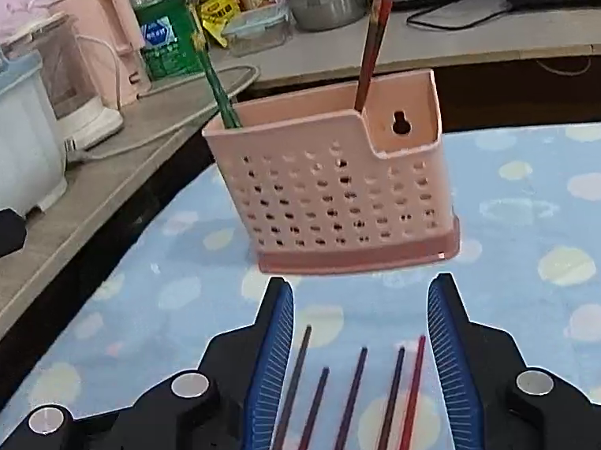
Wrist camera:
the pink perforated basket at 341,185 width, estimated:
18 cm
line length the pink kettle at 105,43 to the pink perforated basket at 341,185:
58 cm
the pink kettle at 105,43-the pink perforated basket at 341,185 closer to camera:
The pink perforated basket
